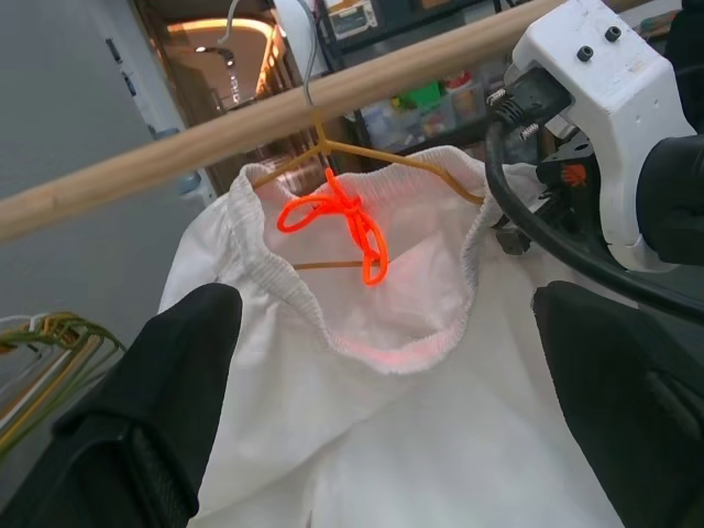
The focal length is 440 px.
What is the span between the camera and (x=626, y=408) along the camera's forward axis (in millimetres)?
70

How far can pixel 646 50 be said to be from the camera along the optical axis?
0.502 feet

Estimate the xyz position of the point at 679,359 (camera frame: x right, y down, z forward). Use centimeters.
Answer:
(5.0, 1.4, 6.5)

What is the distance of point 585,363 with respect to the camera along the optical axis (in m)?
0.082

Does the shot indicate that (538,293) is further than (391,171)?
No

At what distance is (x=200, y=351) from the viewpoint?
7.7 cm

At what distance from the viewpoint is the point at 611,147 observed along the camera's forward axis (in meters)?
0.157

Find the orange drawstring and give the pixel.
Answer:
[349, 207]

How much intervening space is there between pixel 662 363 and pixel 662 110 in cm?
13.4

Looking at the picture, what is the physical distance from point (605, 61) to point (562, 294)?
0.110 metres

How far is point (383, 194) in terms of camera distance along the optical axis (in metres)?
0.259

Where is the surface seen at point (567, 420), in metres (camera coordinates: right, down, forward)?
(0.046, 0.033, 0.091)

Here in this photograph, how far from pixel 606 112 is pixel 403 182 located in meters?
0.120

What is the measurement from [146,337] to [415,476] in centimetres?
25.1

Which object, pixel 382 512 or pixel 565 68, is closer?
pixel 565 68

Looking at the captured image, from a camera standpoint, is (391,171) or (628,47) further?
(391,171)

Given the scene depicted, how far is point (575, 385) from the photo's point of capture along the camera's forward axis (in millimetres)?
86

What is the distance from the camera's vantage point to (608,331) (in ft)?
0.247
